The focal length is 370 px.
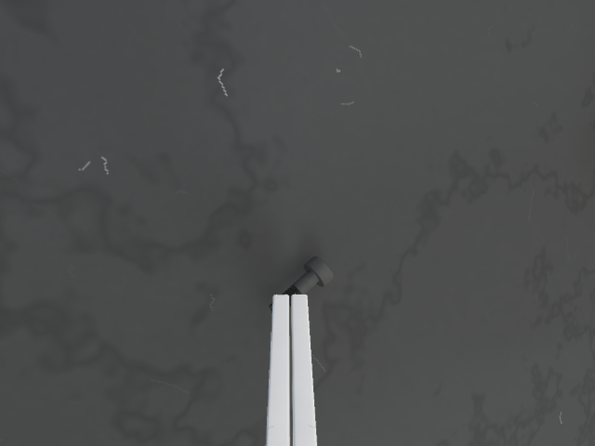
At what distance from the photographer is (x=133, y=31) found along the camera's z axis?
0.378 feet

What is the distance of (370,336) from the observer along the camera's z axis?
168 mm

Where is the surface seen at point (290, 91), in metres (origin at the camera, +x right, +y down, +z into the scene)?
(-0.003, -0.050, 0.141)

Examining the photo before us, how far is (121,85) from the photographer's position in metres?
0.115

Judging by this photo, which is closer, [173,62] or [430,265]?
[173,62]

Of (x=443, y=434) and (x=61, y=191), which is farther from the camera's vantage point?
(x=443, y=434)

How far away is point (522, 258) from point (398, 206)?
0.099 metres

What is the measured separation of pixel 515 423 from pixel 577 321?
8.1cm

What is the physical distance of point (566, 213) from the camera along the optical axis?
0.758ft

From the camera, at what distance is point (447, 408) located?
0.642 feet

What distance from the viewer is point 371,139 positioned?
160 millimetres

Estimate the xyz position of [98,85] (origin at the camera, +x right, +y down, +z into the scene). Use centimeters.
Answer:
(-6.0, -4.2, 11.2)

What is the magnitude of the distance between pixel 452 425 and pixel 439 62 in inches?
7.28

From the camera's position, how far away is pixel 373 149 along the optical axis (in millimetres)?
160

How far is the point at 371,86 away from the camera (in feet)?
0.516

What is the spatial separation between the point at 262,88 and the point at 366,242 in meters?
0.077

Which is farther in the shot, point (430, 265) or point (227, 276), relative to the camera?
point (430, 265)
